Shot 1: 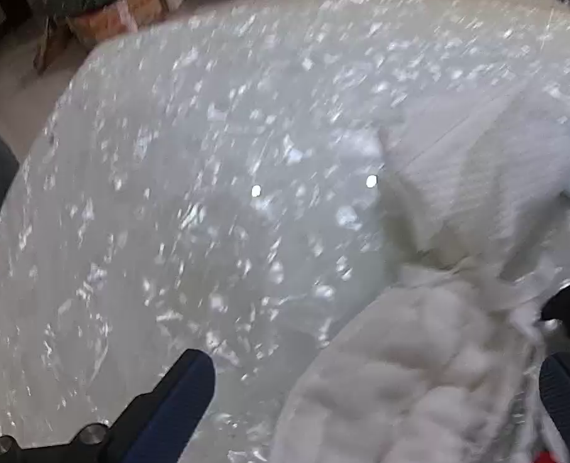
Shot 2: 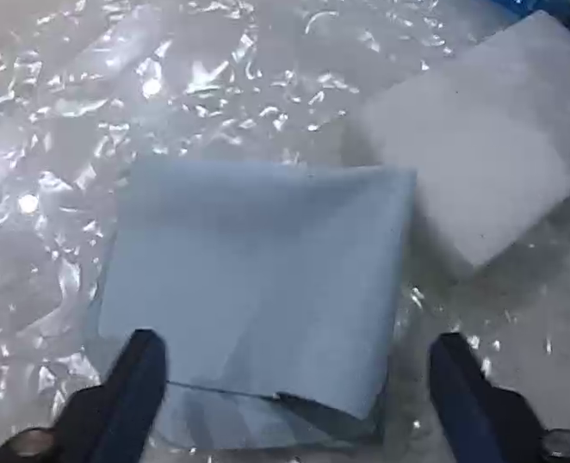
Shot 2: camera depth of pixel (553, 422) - 12.8cm
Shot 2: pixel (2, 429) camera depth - 12.7cm
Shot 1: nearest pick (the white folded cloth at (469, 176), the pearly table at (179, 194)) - the white folded cloth
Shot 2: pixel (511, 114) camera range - 14.1cm
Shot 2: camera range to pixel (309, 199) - 13.3cm
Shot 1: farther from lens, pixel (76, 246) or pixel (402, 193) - pixel (76, 246)
